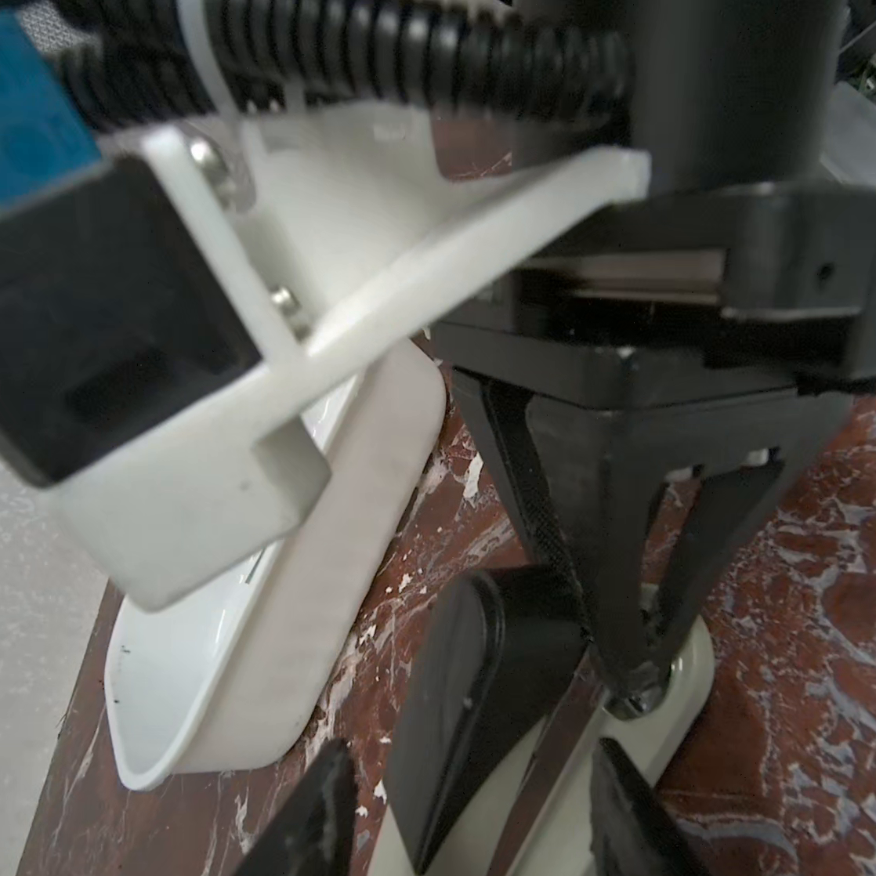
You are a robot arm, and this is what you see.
tool tip to the stapler seen at (479,689), distance please
Tell me briefly.
Answer:
1.8cm away.
